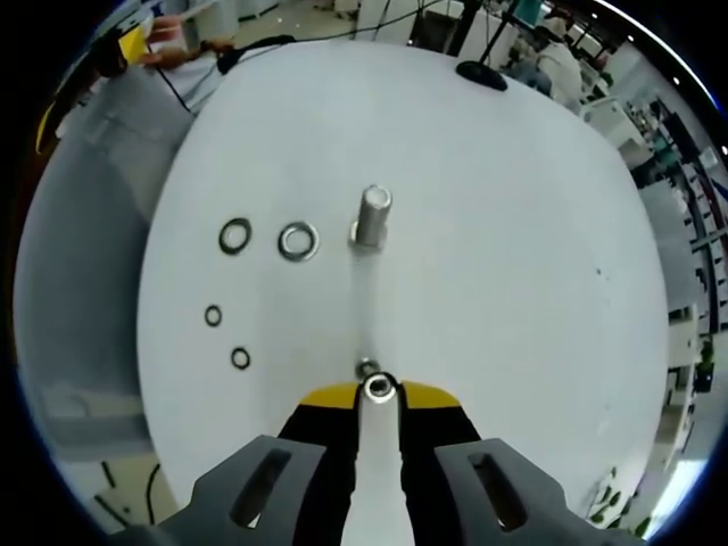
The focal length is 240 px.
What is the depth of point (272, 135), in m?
0.220
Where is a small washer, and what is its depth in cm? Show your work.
Position in the image: (299, 226)
Edges: (284, 256), (313, 227)
Span in pixels = √((313 − 284)² + (256 − 227)²) = 41 px
Actual span ≈ 3.5 cm
Distance from the camera = focal length × actual span / span in pixels = 240 × 3.5 / 41 = 20.5 cm
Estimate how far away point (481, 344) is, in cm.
19.6
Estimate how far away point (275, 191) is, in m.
0.205
